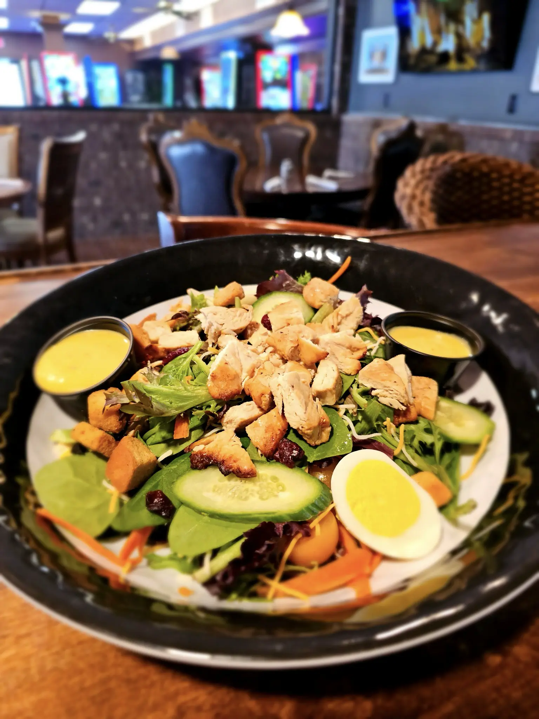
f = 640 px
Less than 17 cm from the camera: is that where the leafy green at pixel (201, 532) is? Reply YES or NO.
NO
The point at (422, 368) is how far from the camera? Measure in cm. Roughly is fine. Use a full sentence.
The distance between the lens and the point at (422, 368) is 37 cm.
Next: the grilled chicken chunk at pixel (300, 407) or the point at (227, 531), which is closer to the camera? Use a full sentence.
Between the grilled chicken chunk at pixel (300, 407) and the point at (227, 531), the lens is nearest to the point at (227, 531).
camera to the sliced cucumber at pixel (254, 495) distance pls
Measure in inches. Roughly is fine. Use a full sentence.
In camera coordinates, the sliced cucumber at pixel (254, 495) has a depth of 11 in.
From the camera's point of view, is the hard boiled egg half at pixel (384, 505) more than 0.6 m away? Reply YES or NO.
NO
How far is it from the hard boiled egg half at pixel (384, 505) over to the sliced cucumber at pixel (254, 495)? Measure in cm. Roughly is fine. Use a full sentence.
distance from the hard boiled egg half at pixel (384, 505) to the sliced cucumber at pixel (254, 495) is roughly 6 cm
